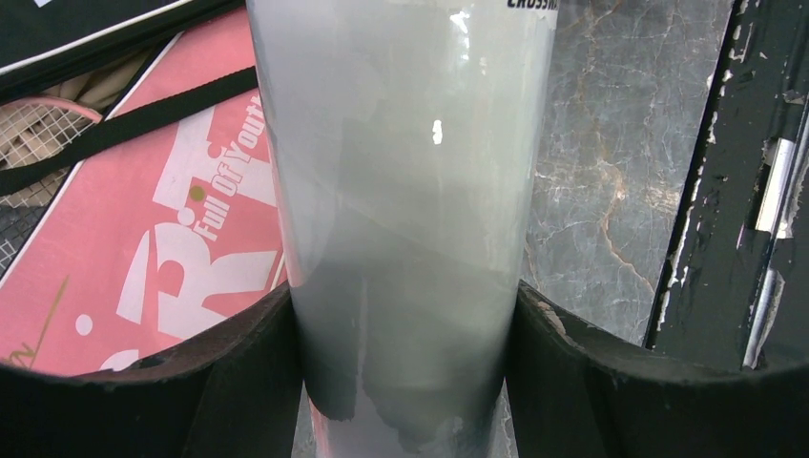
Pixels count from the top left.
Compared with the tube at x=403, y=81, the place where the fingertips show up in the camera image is lower.
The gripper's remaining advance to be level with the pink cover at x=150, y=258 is 9.6cm.
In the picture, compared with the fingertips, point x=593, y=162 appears higher.
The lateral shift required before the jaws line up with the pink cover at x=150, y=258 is 18.9cm to the left.
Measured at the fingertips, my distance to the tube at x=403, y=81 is 9.1cm.
